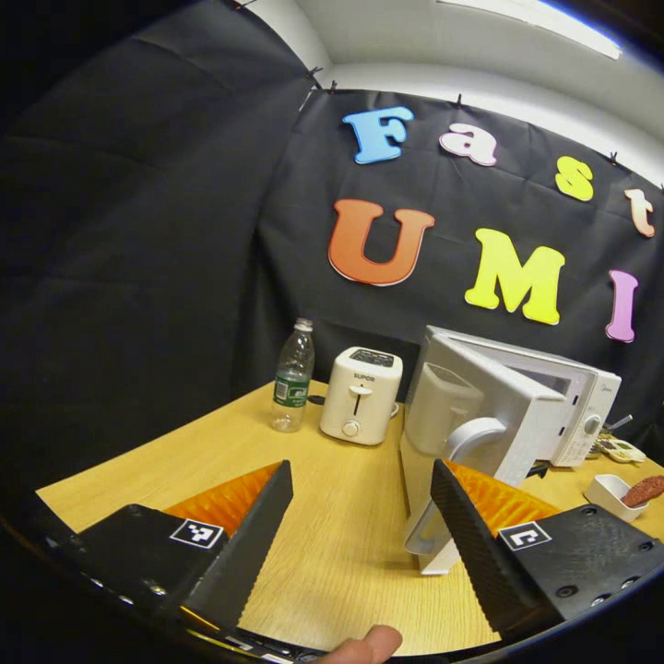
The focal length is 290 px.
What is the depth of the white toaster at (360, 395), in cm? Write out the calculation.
Physical size ≈ 11.6 cm
Opposite edges: (327, 387), (394, 404)
Size in pixels = √((394 - 327)² + (404 - 387)²) = 69 px
Depth = focal length × physical size / size in pixels = 290 × 11.6 / 69 = 48.8 cm
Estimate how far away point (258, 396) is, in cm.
58.6
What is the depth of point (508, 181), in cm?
83.1
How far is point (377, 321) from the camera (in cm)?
84.2
